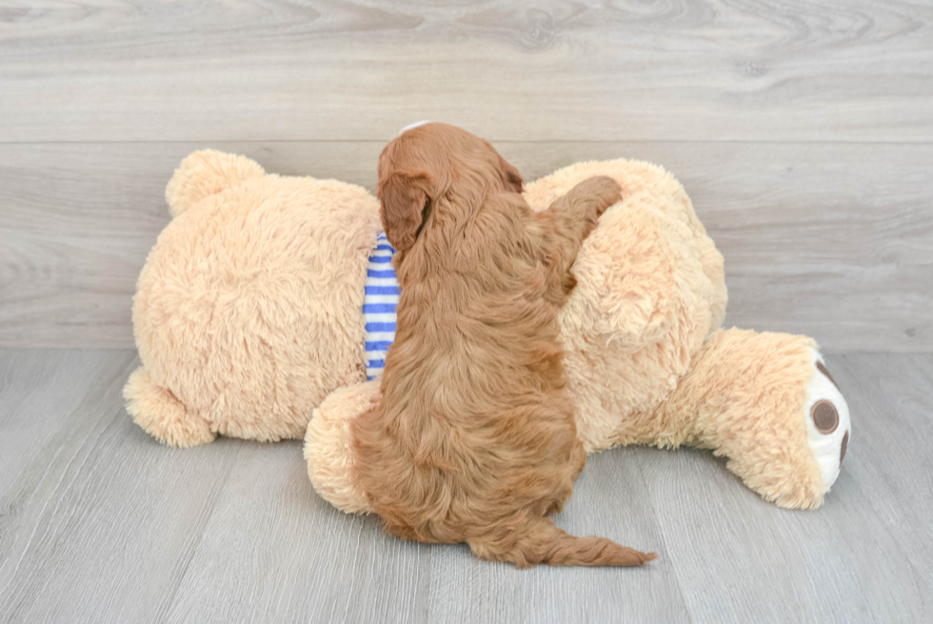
Work out how far pixel (848, 267) is from the camera's viewpoint. Report lengths in cm. Digits only.
89.8

At what distance from the camera does the teddy bear @ (312, 351) appear (cm)? Digits only.
76.7

what is distance of pixel (255, 118) to the camera
Report lengths in cm. Digits only.
84.9

I need to know: is pixel (501, 270) over 49 cm from the camera? (Y/N)
Y

Relative to the camera, is pixel (730, 131) nearer than the puppy @ (477, 356)? (Y/N)
N

